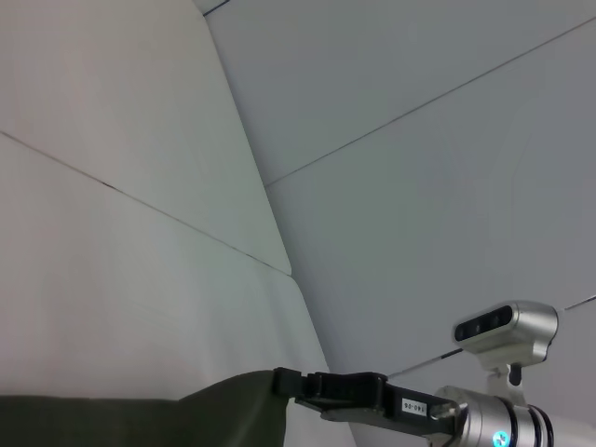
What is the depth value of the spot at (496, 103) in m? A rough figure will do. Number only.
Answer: 0.88
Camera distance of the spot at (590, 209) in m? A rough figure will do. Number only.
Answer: 0.80
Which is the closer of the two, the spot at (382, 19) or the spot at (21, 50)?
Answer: spot at (21, 50)
